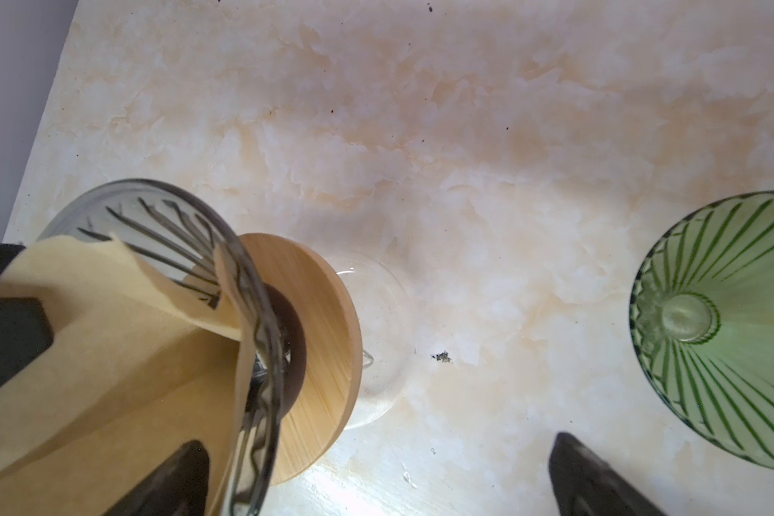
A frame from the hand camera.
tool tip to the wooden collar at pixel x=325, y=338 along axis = 5.0 centimeters.
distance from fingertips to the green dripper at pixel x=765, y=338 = 22.7 centimeters.
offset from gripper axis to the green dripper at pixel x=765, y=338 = Right by 20.9 centimeters and down by 3.2 centimeters.
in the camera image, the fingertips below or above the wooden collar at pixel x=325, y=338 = Below.
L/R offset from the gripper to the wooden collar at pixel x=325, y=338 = Left by 1.9 centimeters.
